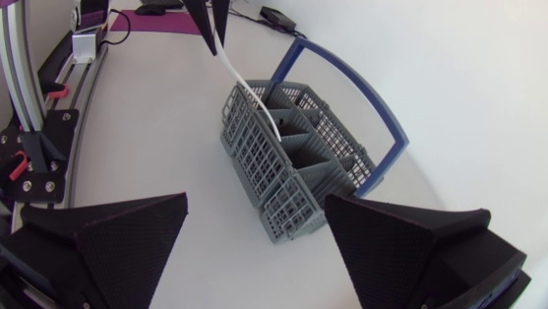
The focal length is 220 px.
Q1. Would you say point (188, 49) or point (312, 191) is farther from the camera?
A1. The farther one is point (188, 49).

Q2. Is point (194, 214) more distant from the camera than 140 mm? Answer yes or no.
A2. Yes

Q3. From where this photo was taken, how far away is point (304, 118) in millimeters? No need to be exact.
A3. Point (304, 118) sits about 315 mm away.

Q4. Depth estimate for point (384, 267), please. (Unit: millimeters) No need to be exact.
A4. That's 59 mm.

